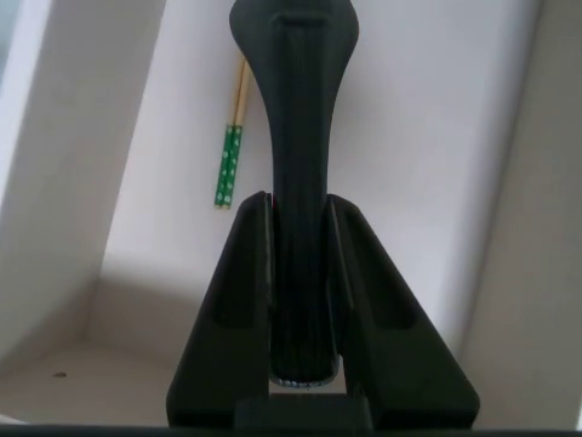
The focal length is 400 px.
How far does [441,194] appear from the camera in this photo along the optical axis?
0.35m

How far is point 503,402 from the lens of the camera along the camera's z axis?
28.4 cm

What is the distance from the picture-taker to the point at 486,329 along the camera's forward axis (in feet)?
1.07

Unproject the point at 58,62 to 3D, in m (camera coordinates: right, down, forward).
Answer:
(-0.137, -0.092, 0.224)

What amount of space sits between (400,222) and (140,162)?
235 millimetres

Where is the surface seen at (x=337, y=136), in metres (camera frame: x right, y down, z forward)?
(0.040, -0.071, 0.346)

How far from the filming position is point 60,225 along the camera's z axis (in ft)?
0.87

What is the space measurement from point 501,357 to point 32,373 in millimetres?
335

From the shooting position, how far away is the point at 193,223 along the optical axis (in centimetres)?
34.7

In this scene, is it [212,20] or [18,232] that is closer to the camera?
[18,232]

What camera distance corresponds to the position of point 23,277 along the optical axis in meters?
0.24

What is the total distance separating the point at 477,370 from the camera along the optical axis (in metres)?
0.32

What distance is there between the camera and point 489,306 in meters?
0.33

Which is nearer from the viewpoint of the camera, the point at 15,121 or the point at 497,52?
the point at 15,121

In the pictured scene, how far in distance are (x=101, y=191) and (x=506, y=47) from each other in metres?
0.36

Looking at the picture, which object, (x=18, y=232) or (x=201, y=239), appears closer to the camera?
(x=18, y=232)

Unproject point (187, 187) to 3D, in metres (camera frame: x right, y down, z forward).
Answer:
(-0.092, -0.027, 0.345)

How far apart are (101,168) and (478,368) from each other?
1.110 feet

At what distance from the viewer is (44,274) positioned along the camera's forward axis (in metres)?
0.26

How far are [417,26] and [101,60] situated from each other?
0.861 ft

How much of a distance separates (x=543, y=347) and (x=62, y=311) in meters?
0.34
